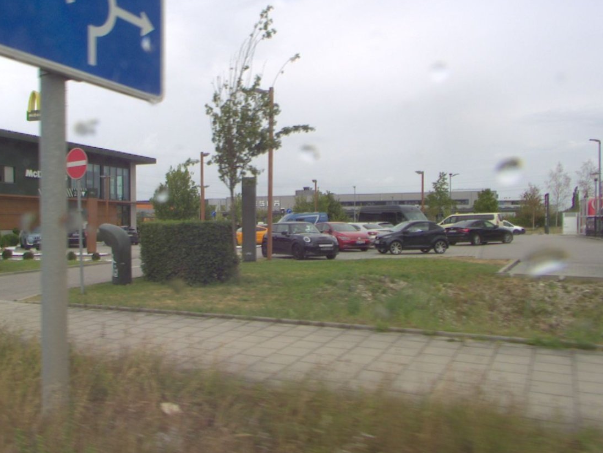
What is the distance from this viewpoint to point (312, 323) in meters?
7.58

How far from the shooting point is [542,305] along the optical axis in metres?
12.9

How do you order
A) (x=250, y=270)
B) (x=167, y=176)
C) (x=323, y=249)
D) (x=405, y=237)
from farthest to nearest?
(x=167, y=176)
(x=405, y=237)
(x=323, y=249)
(x=250, y=270)

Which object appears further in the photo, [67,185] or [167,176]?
[167,176]

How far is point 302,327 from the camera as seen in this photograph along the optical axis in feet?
24.6

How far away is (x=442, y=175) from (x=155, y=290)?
165ft

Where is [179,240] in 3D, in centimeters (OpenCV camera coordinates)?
(-289, 32, 1254)

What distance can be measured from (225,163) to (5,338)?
21.6 ft

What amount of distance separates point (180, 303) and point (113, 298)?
1.54 m

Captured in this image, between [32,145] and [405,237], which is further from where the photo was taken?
[32,145]

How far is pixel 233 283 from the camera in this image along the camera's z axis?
39.6 ft

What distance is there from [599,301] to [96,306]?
11.0m

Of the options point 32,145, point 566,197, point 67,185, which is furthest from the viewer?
point 566,197

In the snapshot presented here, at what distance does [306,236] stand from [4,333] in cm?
1519

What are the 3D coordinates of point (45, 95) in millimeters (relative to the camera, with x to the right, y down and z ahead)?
(-2101, -1043, 4203)

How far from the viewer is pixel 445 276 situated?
14.7 m

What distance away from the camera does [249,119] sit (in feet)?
41.4

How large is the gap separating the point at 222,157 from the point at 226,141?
1.98 ft

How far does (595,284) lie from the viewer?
1399 centimetres

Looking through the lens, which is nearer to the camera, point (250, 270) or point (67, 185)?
point (67, 185)

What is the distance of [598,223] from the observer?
120ft

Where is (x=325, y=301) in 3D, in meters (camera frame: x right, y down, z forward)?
(0.41, 1.29, 9.86)

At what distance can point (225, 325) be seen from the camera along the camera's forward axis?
7540mm
